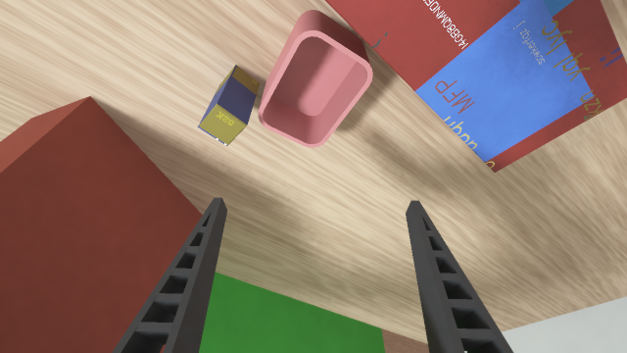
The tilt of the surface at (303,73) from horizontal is 0°.
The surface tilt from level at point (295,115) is 89°.
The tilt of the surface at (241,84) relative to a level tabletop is 90°.
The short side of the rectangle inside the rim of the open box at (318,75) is 1.8 inches.
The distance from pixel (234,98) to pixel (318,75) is 2.7 inches.
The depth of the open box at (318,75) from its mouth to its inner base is 1.5 inches.
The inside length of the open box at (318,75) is 2.7 inches.
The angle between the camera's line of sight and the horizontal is 47°.
